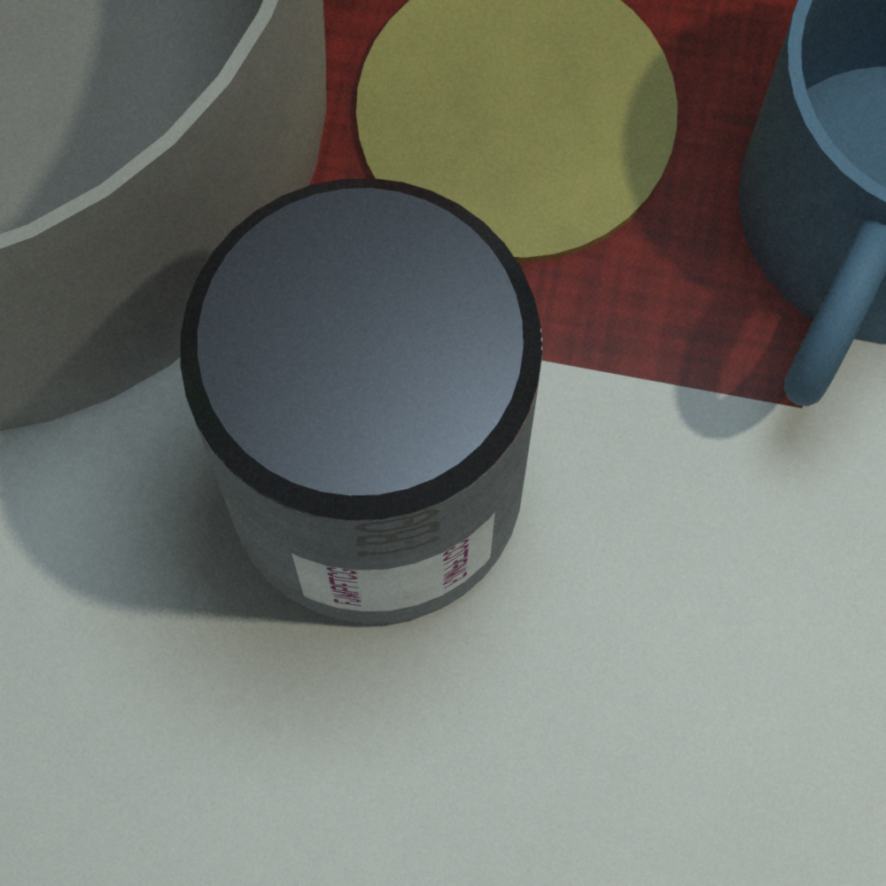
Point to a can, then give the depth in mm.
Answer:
[365, 394], 418 mm

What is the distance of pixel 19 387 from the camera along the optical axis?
0.501 m

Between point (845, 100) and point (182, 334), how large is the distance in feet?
0.708

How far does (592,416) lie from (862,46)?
0.120 m

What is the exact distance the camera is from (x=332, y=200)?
43.0 centimetres

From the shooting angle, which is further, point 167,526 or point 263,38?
point 167,526

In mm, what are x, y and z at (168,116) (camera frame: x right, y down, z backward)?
(-72, -86, -551)

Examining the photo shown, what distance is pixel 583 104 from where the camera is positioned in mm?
553

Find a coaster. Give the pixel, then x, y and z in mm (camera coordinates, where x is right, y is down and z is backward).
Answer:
(522, 115), at (21, -87, -552)

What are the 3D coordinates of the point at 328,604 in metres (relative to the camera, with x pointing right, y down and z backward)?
(-0.027, 0.039, -0.498)

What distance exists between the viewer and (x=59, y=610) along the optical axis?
1.698 feet

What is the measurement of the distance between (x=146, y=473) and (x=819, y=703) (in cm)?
17.7

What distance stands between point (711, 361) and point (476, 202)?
0.243 feet

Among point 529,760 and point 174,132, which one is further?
point 529,760

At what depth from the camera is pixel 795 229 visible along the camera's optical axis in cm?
50.7

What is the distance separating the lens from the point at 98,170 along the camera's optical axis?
0.547 metres

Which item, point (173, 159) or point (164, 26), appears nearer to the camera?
point (173, 159)

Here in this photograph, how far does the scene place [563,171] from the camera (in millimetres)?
547

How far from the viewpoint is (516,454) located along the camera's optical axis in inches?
17.16
